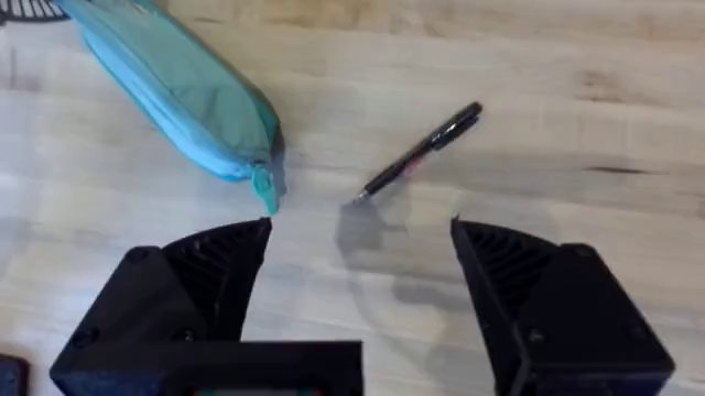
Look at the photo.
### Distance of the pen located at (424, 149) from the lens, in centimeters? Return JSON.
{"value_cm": 36.5}

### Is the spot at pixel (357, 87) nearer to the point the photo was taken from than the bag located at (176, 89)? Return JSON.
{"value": false}

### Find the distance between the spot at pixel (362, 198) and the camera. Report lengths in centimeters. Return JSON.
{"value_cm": 38.0}

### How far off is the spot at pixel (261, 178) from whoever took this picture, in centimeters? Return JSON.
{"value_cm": 35.8}

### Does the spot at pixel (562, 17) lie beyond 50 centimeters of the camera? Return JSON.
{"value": false}

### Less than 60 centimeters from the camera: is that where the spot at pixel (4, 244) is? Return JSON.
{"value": true}

